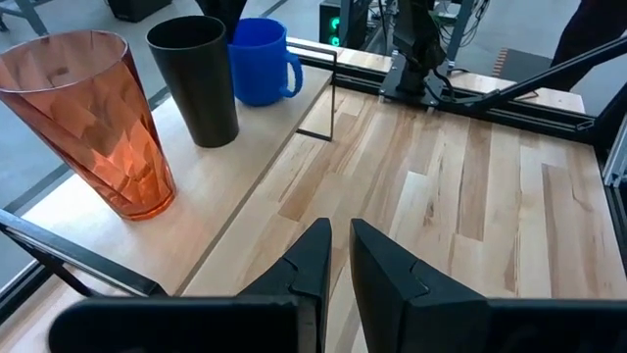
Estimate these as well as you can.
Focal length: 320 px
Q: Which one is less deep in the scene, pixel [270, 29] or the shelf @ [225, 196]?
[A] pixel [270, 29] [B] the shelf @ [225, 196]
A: [B] the shelf @ [225, 196]
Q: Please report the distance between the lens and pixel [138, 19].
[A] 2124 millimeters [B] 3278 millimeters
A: [B] 3278 millimeters
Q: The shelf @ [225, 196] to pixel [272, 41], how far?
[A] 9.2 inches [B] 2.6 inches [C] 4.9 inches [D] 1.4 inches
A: [A] 9.2 inches
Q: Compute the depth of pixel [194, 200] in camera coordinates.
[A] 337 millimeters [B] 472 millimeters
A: [A] 337 millimeters
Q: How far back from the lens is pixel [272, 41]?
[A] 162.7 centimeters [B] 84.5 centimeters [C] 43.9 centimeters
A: [C] 43.9 centimeters
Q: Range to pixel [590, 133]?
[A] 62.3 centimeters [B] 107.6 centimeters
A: [A] 62.3 centimeters
